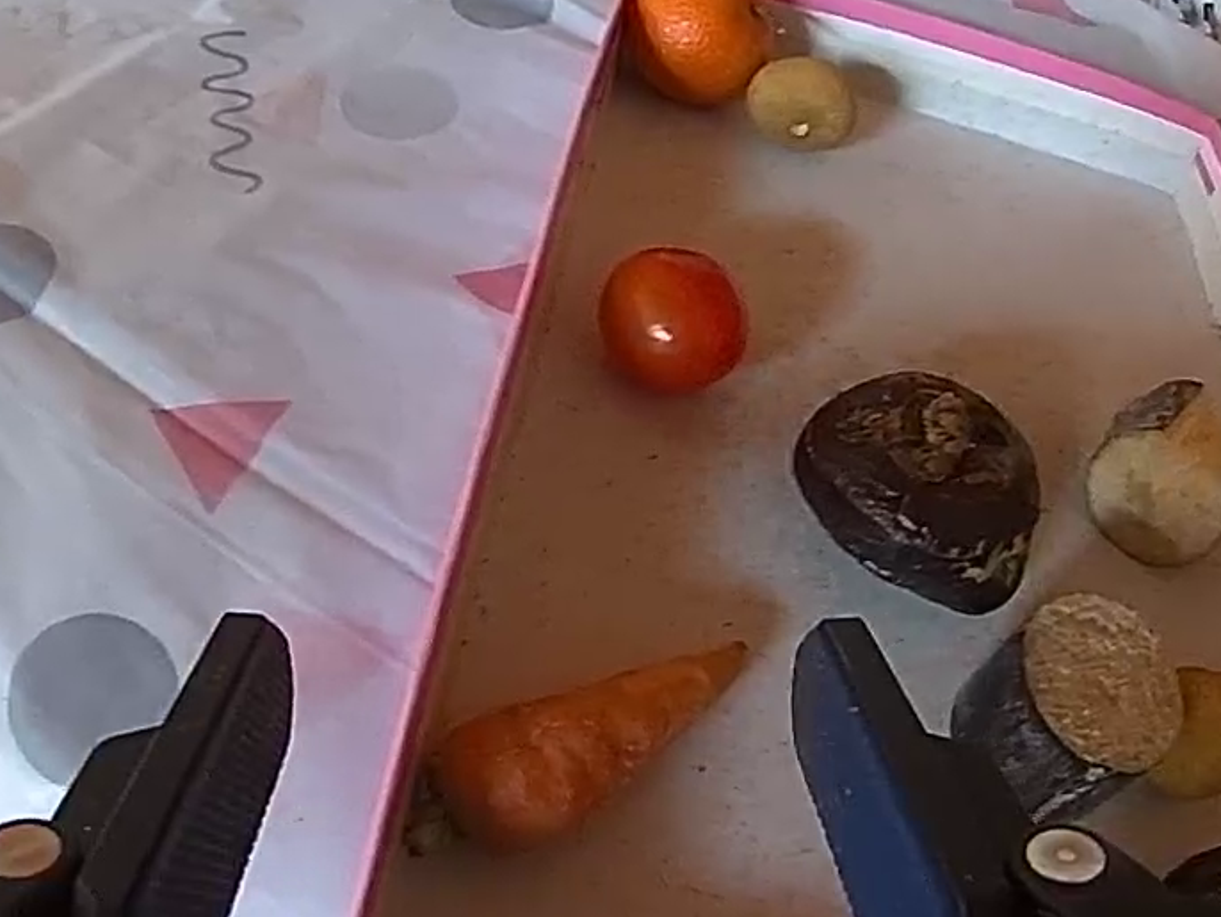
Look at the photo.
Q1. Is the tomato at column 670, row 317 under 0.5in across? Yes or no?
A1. no

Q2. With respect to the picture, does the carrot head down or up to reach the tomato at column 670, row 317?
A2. up

